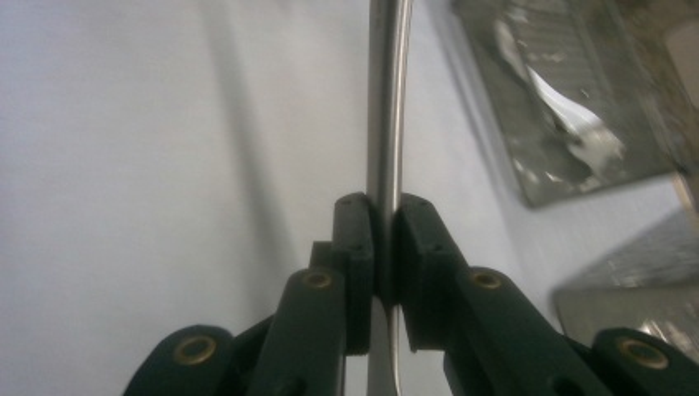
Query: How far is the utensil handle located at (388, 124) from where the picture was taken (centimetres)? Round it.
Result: 8cm.
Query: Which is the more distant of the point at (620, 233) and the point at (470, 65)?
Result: The point at (620, 233).
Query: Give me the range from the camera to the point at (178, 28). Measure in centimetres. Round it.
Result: 14cm.
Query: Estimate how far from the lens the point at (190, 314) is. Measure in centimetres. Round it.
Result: 12cm.
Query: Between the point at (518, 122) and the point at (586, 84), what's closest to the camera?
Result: The point at (586, 84).
